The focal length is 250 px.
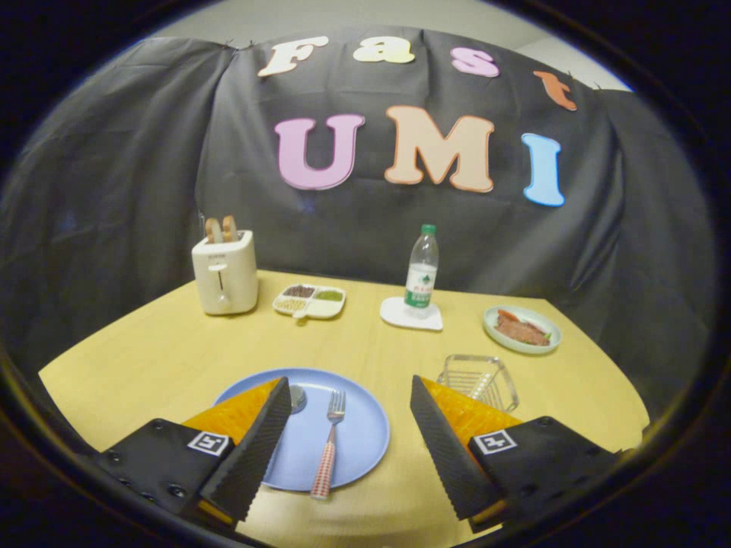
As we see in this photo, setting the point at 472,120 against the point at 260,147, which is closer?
the point at 472,120

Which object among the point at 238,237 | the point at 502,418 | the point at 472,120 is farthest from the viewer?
the point at 472,120

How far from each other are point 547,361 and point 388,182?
0.696m

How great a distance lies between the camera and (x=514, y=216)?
2.286 feet

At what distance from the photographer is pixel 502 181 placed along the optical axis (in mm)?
668

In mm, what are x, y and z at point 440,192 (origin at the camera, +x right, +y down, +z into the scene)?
(233, -292, 712)

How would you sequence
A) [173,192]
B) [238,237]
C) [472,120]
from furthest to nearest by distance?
1. [173,192]
2. [472,120]
3. [238,237]

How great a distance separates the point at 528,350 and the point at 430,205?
1.794ft

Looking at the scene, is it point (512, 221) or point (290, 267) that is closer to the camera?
point (512, 221)

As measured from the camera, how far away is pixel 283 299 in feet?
1.827

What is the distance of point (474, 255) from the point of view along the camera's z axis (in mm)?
757

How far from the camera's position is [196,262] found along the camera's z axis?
42.2 cm

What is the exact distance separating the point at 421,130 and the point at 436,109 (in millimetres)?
113

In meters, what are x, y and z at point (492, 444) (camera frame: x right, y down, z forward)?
(0.046, 0.068, 0.058)

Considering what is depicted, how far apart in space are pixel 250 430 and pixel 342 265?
76.1 cm

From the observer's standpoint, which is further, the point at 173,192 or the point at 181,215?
the point at 181,215

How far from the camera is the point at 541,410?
0.836ft

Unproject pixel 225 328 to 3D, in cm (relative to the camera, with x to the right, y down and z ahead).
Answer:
(-28.3, 12.4, 43.8)

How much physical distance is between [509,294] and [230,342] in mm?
846

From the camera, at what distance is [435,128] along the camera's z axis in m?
0.642

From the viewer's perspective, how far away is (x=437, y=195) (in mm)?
716

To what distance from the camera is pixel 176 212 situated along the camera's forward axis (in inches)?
28.48

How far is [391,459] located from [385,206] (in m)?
0.728
